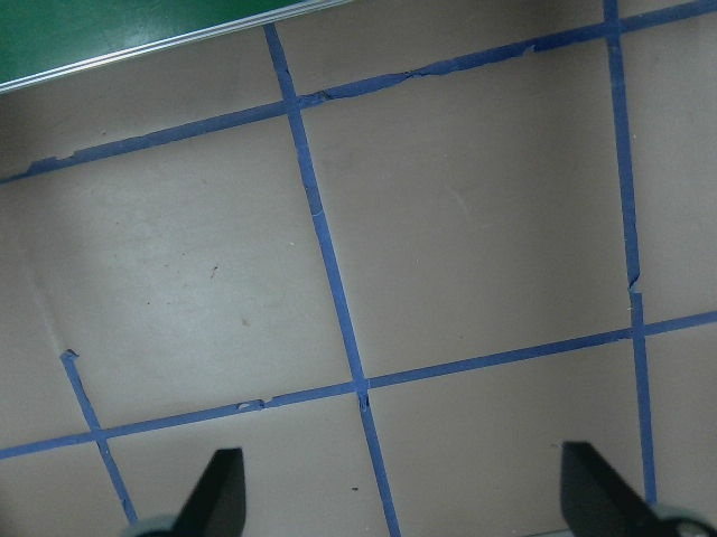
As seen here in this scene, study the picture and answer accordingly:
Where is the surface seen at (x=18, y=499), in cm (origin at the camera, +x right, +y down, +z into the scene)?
(-33.5, 22.6, 50.0)

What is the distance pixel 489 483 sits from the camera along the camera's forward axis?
1.590ft

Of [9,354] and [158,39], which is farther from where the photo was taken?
[9,354]

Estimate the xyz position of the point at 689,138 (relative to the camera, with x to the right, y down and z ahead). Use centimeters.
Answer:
(24.9, -9.9, 39.3)

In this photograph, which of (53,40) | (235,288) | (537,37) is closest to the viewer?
(53,40)

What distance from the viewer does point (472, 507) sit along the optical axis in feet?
1.61

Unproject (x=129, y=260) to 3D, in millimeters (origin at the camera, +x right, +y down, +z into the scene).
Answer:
(-194, -6, 429)

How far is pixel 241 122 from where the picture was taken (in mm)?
397

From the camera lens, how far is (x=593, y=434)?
468 mm

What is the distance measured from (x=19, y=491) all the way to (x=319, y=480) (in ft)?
0.96

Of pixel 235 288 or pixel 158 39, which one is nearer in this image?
pixel 158 39

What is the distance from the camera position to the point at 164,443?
0.48m

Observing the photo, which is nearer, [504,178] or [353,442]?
[504,178]

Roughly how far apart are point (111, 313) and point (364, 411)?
23.6cm

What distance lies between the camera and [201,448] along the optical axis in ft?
1.57

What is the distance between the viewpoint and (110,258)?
16.90 inches

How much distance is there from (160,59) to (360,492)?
16.16 inches

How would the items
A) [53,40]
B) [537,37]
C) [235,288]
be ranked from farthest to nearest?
[235,288], [537,37], [53,40]

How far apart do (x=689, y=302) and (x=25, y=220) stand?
55.2cm

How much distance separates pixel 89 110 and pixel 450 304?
0.32 meters

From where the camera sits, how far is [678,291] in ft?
1.40

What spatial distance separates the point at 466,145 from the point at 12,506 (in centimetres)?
54.5

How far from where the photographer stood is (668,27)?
37.2cm
